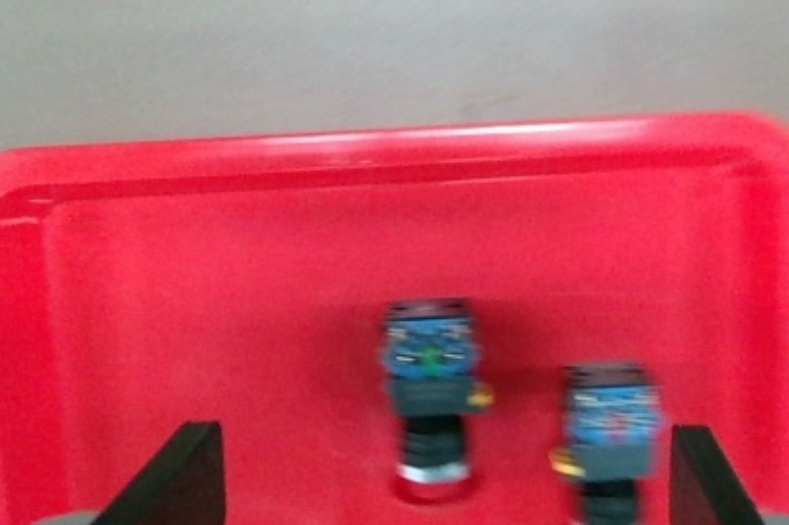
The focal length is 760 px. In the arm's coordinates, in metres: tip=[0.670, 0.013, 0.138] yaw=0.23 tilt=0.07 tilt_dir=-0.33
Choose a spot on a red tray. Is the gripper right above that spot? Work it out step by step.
Red tray: pixel (136, 290)
Where the gripper would land: (450, 258)
Gap right in the picture ≈ -0.127 m
Gap up in the picture ≈ -0.008 m
Picture right, in the arm's axes = (cos(yaw), sin(yaw)) = (cos(0.23), sin(0.23)) = (0.974, 0.228)
Picture up, in the arm's axes = (-sin(yaw), cos(yaw)) = (-0.228, 0.974)
Move = gap right * picture right + gap up * picture up = -0.127 * (0.974, 0.228) + (-0.008) * (-0.228, 0.974) = (-0.122, -0.037) m
Goal = tip + move = (0.670, 0.013) + (-0.122, -0.037) = (0.548, -0.024) m
Length of the move = sqrt((-0.122)^2 + (-0.037)^2) = 0.127 m
Lined up (within 0.02 m)? 0.127 >= 0.02, so no
